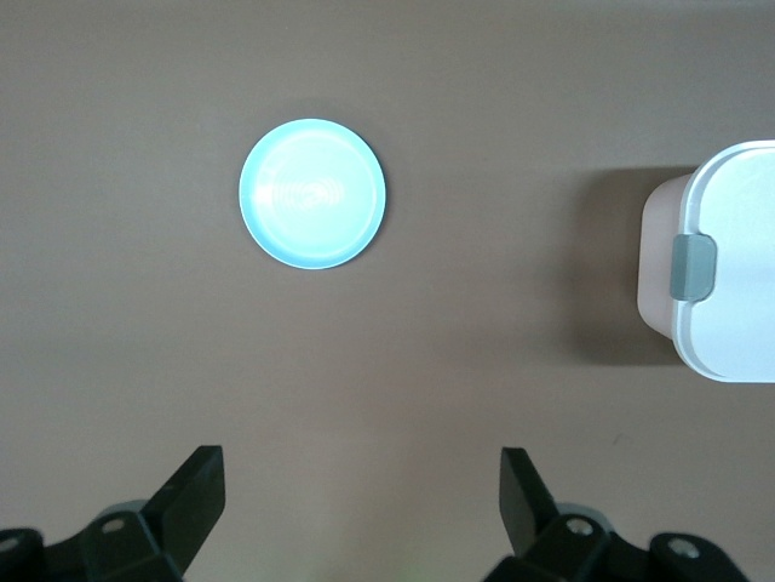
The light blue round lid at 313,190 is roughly 7.2 inches across.
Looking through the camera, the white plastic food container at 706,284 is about 17.9 inches away.
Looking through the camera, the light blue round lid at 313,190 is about 23.6 inches away.
